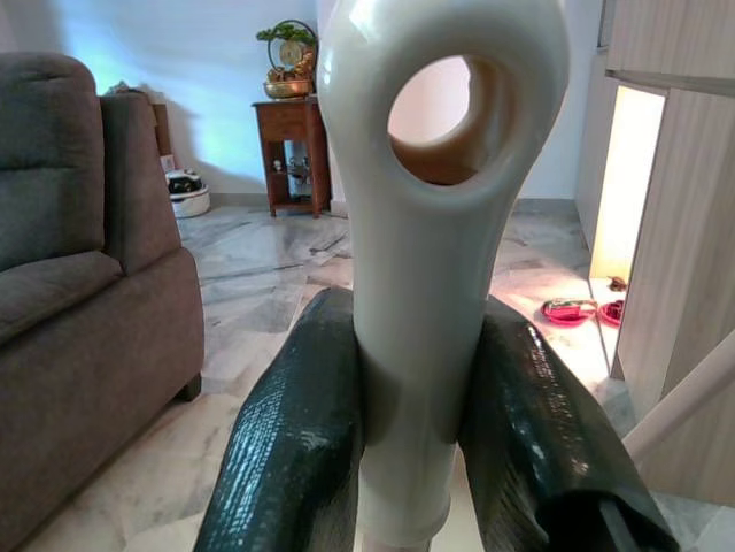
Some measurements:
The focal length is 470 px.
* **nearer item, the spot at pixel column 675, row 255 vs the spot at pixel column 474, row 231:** the spot at pixel column 474, row 231
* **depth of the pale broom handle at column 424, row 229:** 6.1 centimeters
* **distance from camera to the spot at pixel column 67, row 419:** 93.3 centimeters
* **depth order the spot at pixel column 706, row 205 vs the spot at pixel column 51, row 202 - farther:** the spot at pixel column 51, row 202
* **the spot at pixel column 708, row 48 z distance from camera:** 86.4 centimeters
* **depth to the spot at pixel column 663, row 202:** 101.7 centimeters
